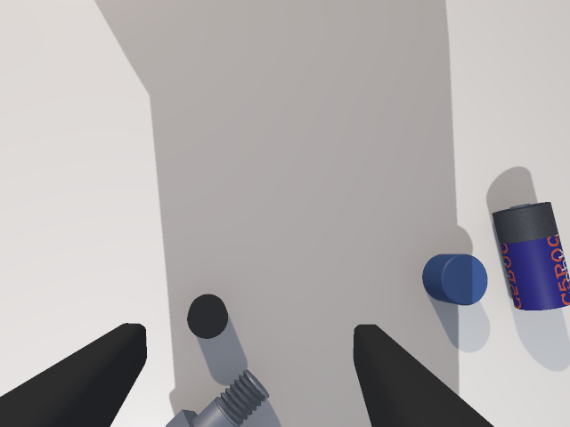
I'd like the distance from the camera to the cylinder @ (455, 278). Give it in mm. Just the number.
251

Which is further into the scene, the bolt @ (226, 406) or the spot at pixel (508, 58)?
spot at pixel (508, 58)

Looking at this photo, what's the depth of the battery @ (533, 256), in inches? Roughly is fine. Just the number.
10

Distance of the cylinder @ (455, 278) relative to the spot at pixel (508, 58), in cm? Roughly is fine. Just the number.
16

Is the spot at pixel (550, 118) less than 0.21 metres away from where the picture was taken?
Nope.

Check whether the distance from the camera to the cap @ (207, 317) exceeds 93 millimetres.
Yep.

